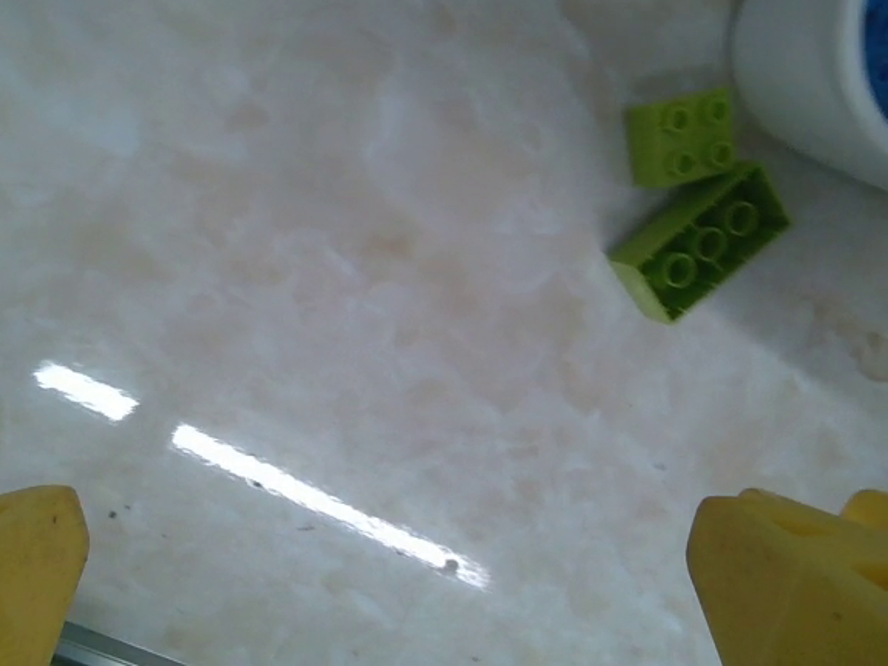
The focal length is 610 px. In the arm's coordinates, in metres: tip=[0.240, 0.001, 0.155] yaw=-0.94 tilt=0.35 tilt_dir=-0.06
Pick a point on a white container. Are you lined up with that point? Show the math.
White container: pixel (811, 64)
Where the gripper would land: (300, 322)
Gap right in the image ≈ 0.162 m
Gap up in the image ≈ 0.092 m
Image right, in the arm's axes = (cos(yaw), sin(yaw)) = (cos(-0.94), sin(-0.94)) = (0.590, -0.808)
Image up, in the arm's axes = (-sin(yaw), cos(yaw)) = (0.808, 0.590)
Move = gap right × image right + gap up × image up = 0.162 × (0.590, -0.808) + 0.092 × (0.808, 0.590) = (0.170, -0.077) m
Goal = tip + move = (0.240, 0.001) + (0.170, -0.077) = (0.410, -0.076) m
Length of the move = √(0.170² + (-0.077)²) = 0.187 m
Lined up (within 0.02 m)? 0.187 ≥ 0.02, so no
